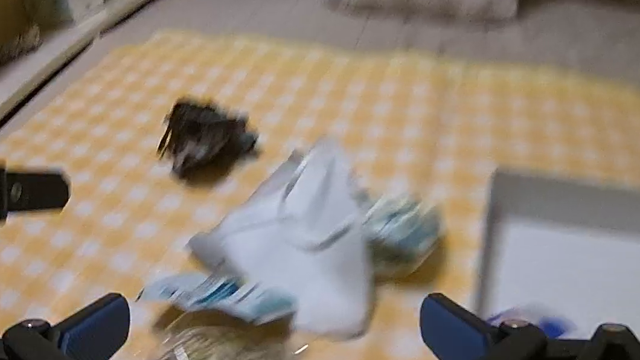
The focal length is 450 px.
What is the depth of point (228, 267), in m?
0.332
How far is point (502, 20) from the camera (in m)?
0.609
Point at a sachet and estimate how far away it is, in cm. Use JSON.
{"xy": [221, 295], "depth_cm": 28.8}
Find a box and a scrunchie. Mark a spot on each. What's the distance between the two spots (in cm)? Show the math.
Box: pixel (619, 250), depth: about 28.4 cm
Scrunchie: pixel (206, 138), depth: about 42.2 cm
Difference in the image plane: about 35.7 cm
Depth difference = 42.2 - 28.4 = 13.8 cm
Distance = sqrt(difference in the image plane^2 + depth difference^2) = sqrt(35.7^2 + 13.8^2) = 38.3 cm
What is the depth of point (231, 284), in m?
0.308
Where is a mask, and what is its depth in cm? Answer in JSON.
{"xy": [305, 244], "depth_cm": 32.7}
